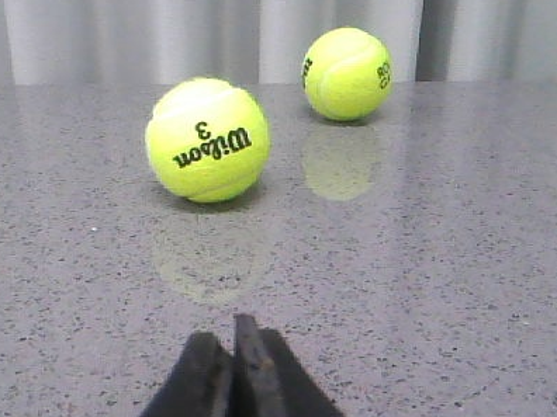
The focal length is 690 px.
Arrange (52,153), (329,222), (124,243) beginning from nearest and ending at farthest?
(124,243) < (329,222) < (52,153)

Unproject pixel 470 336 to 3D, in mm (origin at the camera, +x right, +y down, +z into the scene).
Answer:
(74, 50, 274)

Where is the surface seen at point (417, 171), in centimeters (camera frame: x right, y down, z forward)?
(8.6, -2.3, 44.0)

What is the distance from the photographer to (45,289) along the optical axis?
11.96 inches

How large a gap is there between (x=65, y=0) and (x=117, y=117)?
0.485ft

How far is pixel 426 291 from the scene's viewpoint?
30.5 cm

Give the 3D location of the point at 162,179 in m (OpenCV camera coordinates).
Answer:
(-0.064, -0.016, 0.376)

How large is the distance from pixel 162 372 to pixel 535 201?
24.3cm

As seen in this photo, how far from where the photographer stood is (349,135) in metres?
0.51

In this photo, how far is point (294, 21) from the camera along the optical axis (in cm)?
64.3

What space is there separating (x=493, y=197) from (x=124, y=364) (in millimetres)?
241

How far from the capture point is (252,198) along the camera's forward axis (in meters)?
0.40

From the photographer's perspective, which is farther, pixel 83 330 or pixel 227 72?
pixel 227 72

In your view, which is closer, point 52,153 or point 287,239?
point 287,239

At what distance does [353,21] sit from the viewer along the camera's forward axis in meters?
0.66

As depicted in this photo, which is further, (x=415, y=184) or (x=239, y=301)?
(x=415, y=184)

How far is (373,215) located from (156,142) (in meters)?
0.12

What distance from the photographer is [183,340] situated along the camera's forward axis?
0.27 metres

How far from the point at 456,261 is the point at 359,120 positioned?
0.23 meters

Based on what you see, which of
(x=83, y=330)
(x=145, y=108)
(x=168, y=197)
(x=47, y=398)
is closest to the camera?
(x=47, y=398)

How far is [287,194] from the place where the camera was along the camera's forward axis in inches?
16.00

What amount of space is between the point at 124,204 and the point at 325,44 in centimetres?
21.3

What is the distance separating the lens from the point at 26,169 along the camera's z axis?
444mm
